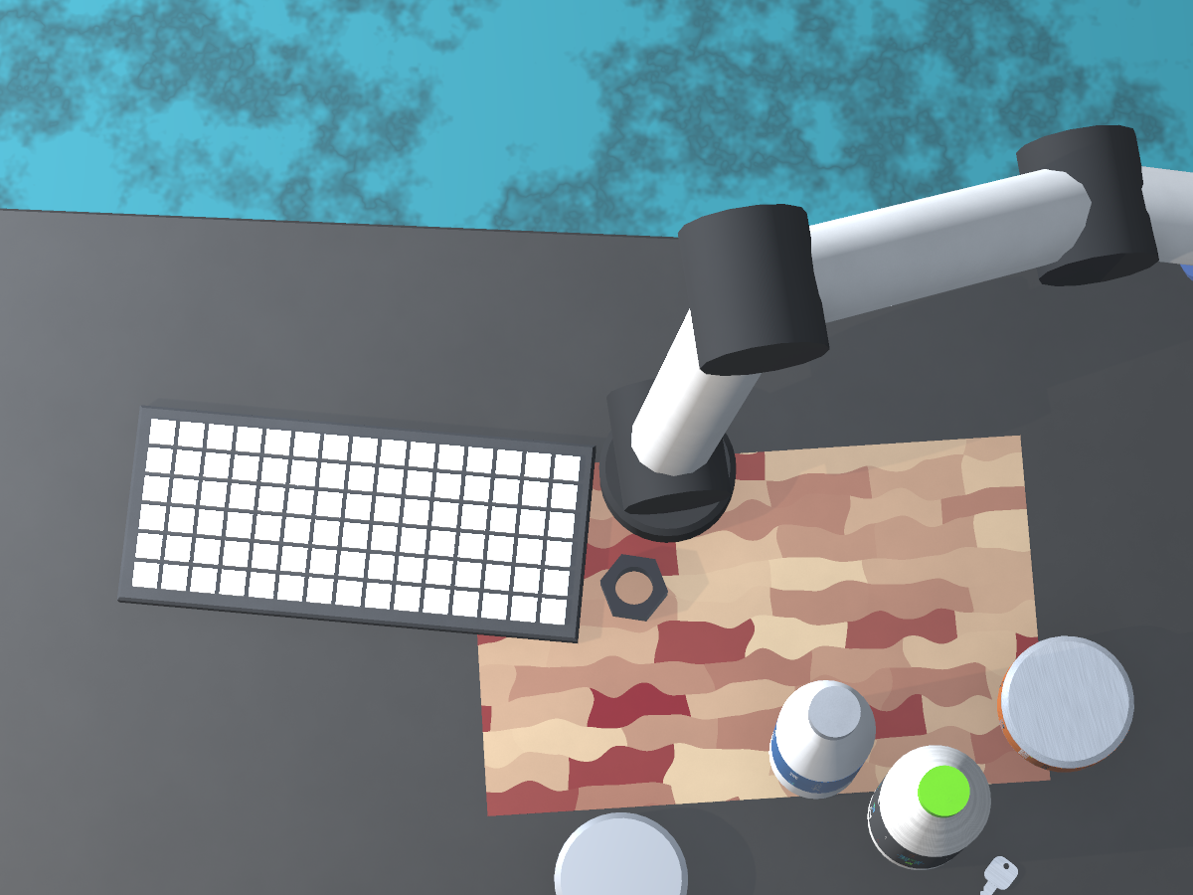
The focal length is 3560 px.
- the bottle at pixel (821, 739) observed depth (meters): 2.10
- range to the can at pixel (1065, 704) (meters): 2.27
- the keyboard at pixel (358, 524) distance from the bottle at pixel (821, 739) (meters): 0.38
